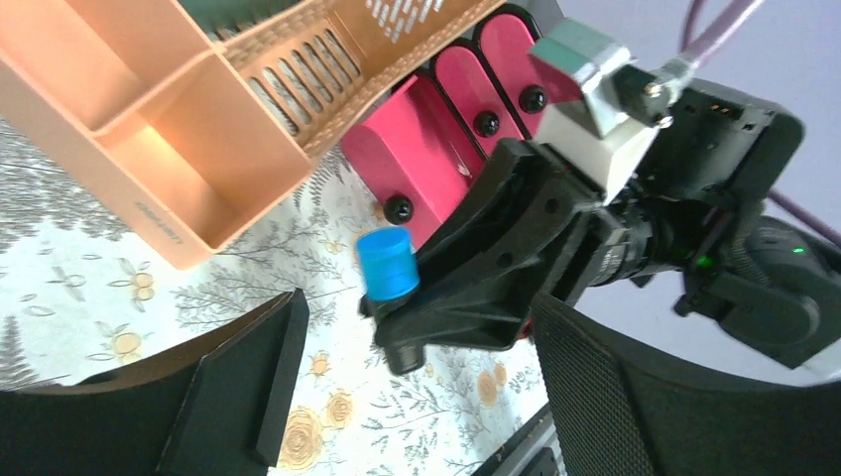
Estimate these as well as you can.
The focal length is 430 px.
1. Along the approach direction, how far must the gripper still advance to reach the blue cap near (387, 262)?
36 millimetres
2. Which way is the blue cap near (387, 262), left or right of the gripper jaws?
Left
